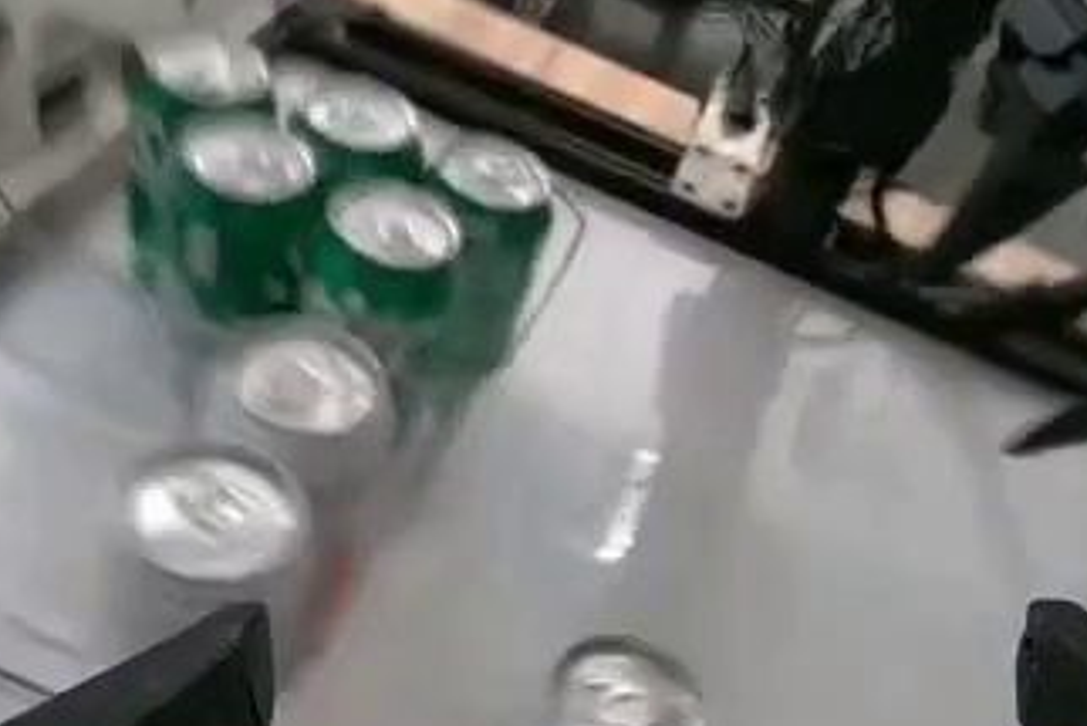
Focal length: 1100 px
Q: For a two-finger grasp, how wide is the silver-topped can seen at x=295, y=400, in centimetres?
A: 6.6 centimetres, roughly.
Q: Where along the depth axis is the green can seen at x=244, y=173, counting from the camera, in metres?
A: It's 0.445 metres away.
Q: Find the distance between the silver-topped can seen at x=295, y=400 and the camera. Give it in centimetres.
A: Estimated at 37.0 centimetres.
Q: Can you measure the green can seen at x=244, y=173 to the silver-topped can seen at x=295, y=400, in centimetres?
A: It comes to 12.8 centimetres.
